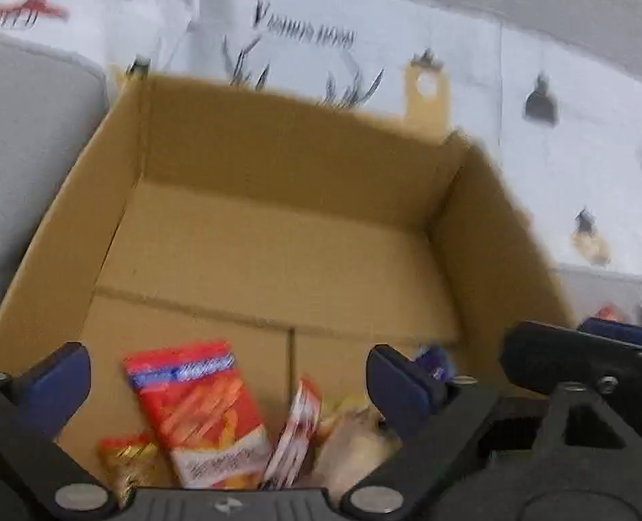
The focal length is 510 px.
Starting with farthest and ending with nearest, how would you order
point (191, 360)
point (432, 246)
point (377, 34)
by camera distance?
point (377, 34) > point (432, 246) > point (191, 360)

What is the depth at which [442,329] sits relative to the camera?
375mm

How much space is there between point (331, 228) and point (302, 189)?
0.137ft

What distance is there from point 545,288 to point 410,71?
0.36m

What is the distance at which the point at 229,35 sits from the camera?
50.1 cm

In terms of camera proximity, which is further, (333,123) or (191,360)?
(333,123)

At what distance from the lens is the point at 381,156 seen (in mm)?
401

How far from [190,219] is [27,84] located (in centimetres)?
16.9

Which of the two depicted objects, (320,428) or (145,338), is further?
(145,338)

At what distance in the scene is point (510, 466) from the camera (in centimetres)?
6.9

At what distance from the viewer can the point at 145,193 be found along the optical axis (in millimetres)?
389

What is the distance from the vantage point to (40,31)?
0.29 m

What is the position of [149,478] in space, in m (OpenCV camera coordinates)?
(-0.083, 0.113, 0.228)

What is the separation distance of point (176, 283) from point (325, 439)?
0.516ft

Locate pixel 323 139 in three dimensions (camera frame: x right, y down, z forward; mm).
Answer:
(3, -95, 388)

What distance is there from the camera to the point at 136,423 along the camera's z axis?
0.25 meters

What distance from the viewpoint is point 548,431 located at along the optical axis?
0.264 feet

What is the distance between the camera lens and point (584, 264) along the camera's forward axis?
54.7 cm

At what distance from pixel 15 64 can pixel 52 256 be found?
0.481 ft

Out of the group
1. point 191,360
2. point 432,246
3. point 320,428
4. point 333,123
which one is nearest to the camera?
point 320,428

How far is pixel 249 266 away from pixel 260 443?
150mm

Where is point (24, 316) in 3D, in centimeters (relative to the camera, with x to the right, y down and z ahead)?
(-12.2, 2.5, 18.2)

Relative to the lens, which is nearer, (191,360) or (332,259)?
(191,360)
